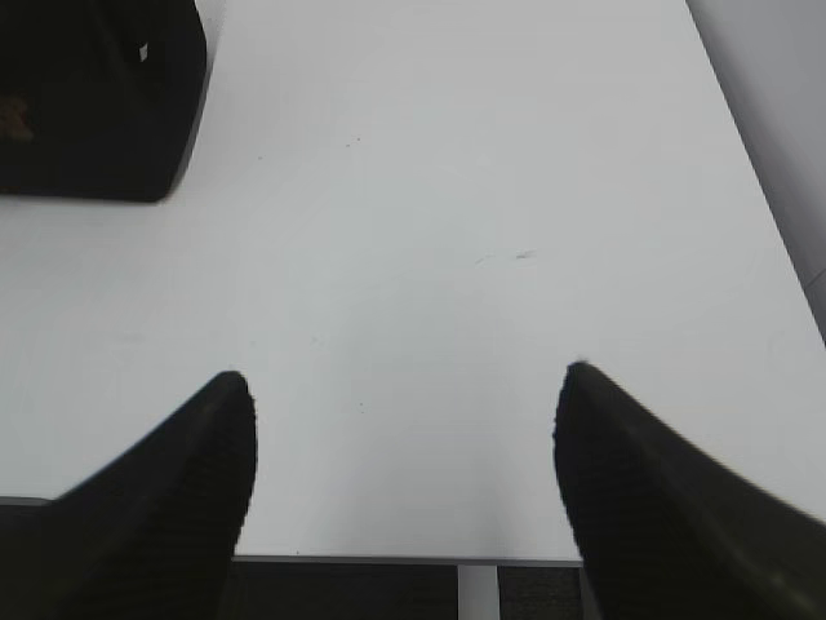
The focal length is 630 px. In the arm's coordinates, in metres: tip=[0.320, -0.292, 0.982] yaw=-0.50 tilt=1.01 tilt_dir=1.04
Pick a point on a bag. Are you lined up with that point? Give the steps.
Bag: at (89, 89)
Where the gripper would land if it went straight down: (380, 591)
Error right in the picture ~ -0.162 m
Error up in the picture ~ 0.238 m
Picture right, in the arm's axes = (cos(yaw), sin(yaw)) = (cos(-0.50), sin(-0.50)) = (0.878, -0.479)
Picture up, in the arm's axes = (-sin(yaw), cos(yaw)) = (0.479, 0.878)
Move = error right * picture right + error up * picture up = -0.162 * (0.878, -0.479) + 0.238 * (0.479, 0.878) = (-0.028, 0.287) m
New position = tip + move = (0.320, -0.292) + (-0.028, 0.287) = (0.292, -0.005) m
Distance to move = sqrt((-0.028)**2 + 0.287**2) = 0.288 m
Lined up (within 0.02 m)? 0.288 >= 0.02, so no
